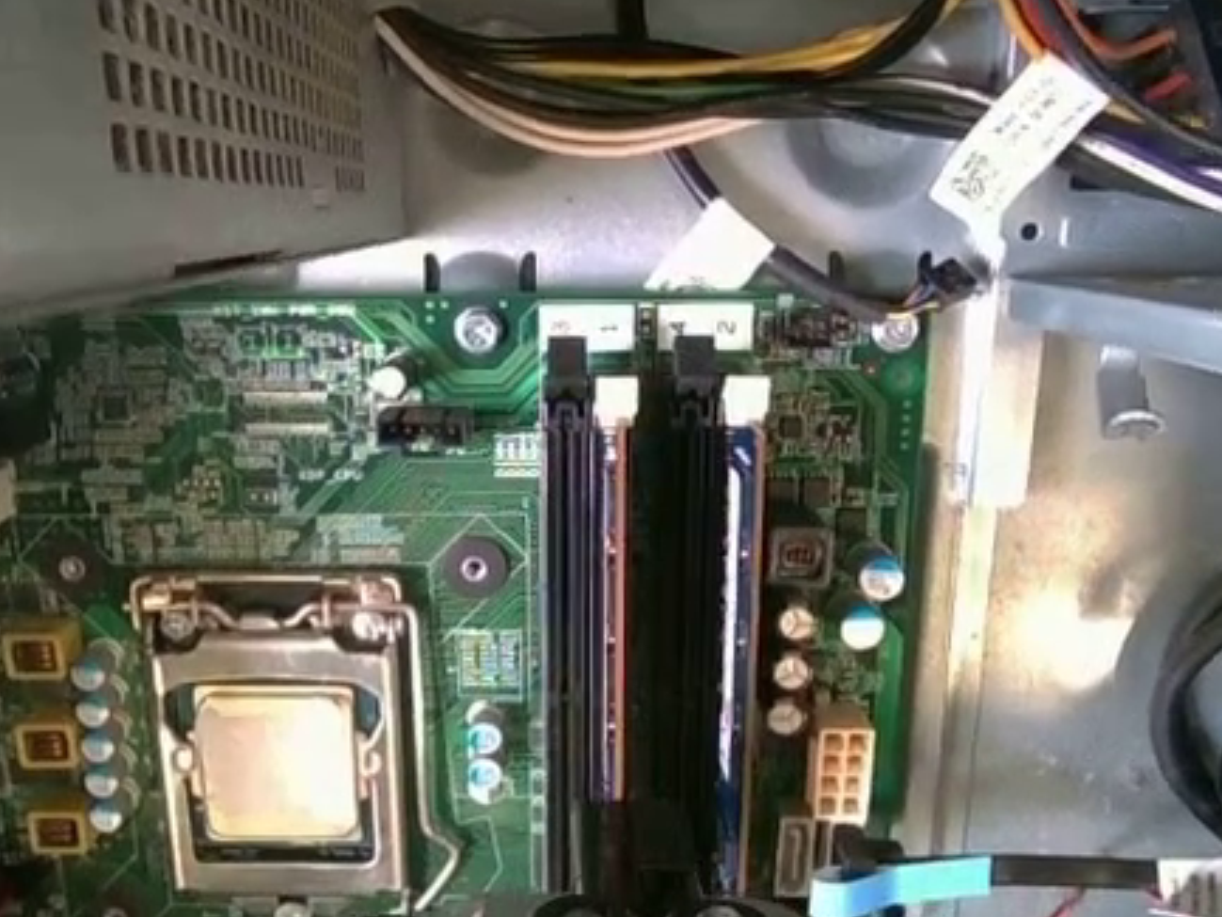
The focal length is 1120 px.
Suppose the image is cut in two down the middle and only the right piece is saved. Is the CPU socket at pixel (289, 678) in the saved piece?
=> no
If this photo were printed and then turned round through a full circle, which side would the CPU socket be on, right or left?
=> left
